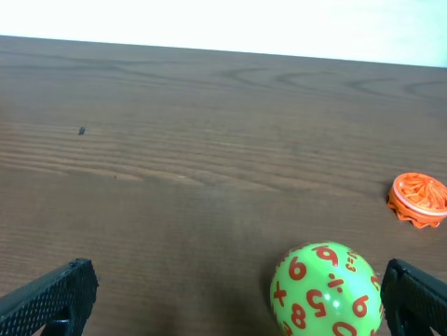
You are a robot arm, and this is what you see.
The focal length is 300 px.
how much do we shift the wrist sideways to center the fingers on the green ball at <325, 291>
4.8 centimeters to the right.
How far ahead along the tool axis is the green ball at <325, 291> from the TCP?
Approx. 4.2 centimeters.
